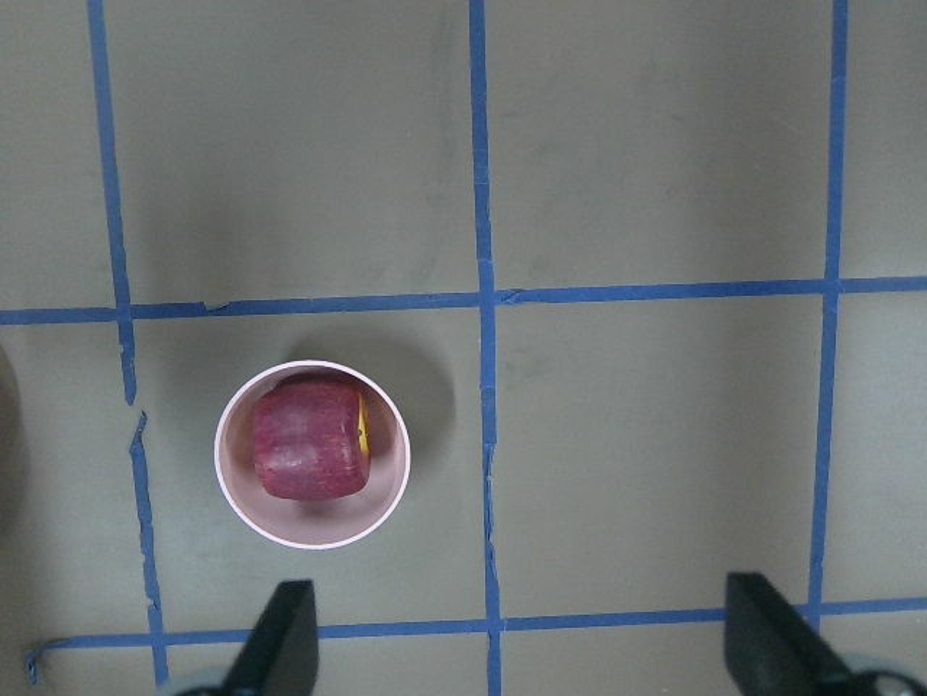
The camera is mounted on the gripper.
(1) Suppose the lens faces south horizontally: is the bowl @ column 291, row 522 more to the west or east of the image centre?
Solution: East
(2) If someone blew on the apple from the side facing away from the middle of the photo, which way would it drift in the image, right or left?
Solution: Right
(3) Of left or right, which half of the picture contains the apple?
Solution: Left
